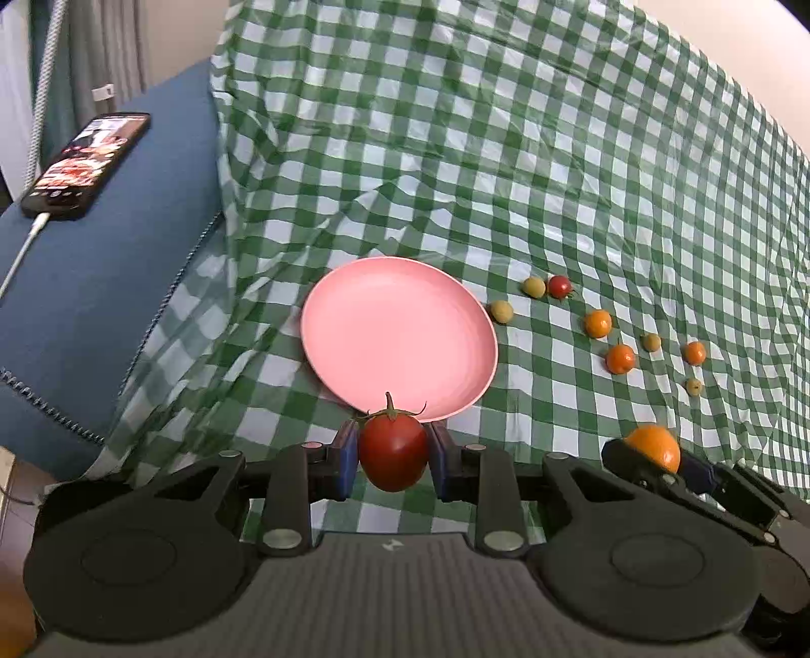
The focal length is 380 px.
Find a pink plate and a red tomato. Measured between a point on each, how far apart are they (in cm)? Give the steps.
Pink plate: at (386, 323), depth ≈ 39.2 cm
Red tomato: at (392, 446), depth ≈ 12.5 cm
Difference in the image plane ≈ 5.3 cm
Depth difference = 39.2 − 12.5 = 26.7 cm
Total distance = √(difference in the image plane² + depth difference²) = √(5.3² + 26.7²) = 27.2 cm
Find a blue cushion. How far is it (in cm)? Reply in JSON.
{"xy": [88, 289], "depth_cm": 20.5}
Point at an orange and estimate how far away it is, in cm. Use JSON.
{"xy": [651, 439], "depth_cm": 16.4}
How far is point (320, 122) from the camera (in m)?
0.496
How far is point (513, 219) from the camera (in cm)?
54.3
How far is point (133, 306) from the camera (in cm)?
26.0
